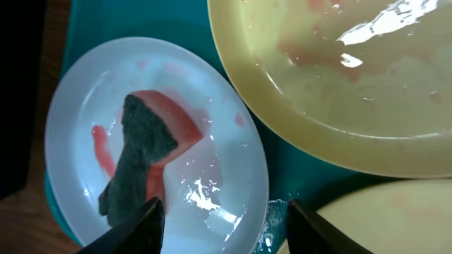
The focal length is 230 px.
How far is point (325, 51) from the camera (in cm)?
12.6
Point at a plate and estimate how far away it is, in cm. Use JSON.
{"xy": [215, 177], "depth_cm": 16.4}
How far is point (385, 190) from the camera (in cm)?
11.5
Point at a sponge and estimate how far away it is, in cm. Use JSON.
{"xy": [160, 131], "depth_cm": 13.8}
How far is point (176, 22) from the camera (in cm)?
15.9
